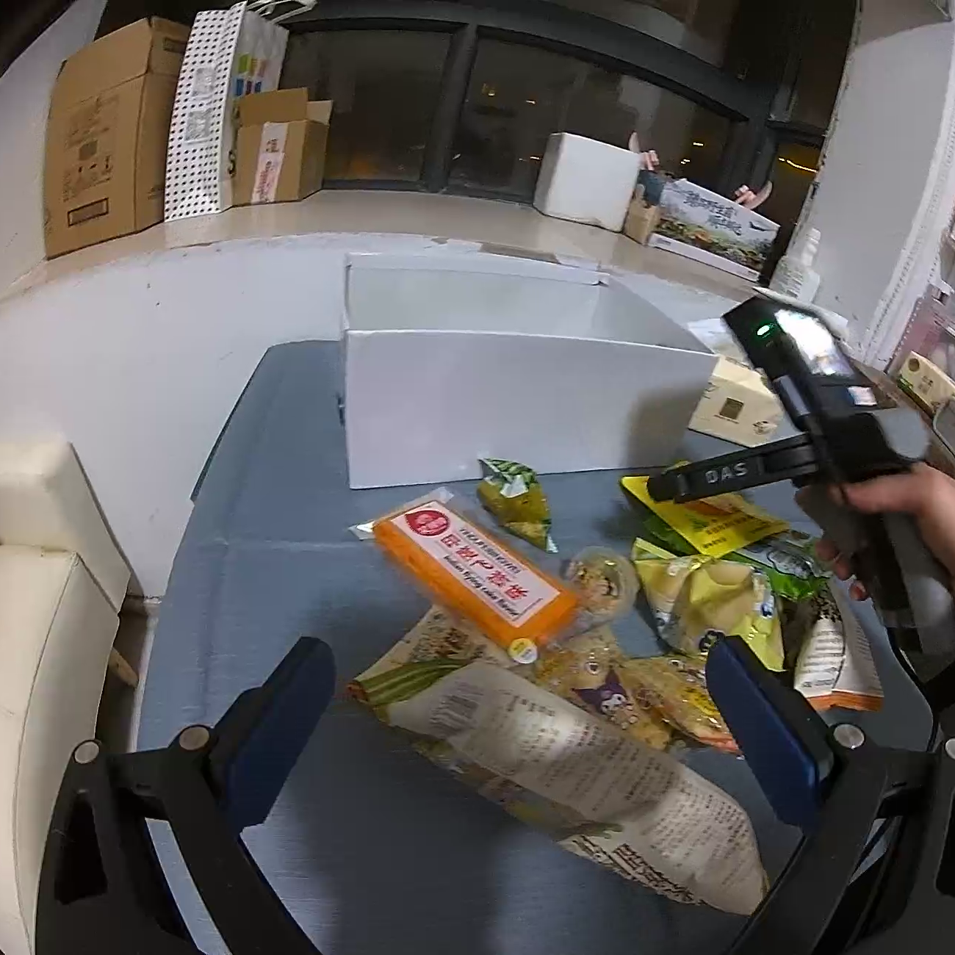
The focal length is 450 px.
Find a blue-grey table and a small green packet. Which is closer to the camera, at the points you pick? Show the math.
Blue-grey table: pixel (275, 559), depth ≈ 24.8 cm
Small green packet: pixel (514, 500), depth ≈ 29.1 cm
Compare the depths: 24.8 < 29.1
Closer: blue-grey table
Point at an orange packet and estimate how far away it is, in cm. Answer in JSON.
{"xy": [474, 574], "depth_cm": 25.1}
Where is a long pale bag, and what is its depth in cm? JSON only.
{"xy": [569, 772], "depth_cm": 14.5}
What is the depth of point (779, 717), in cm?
7.1
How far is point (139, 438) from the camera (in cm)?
46.3
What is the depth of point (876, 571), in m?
0.187
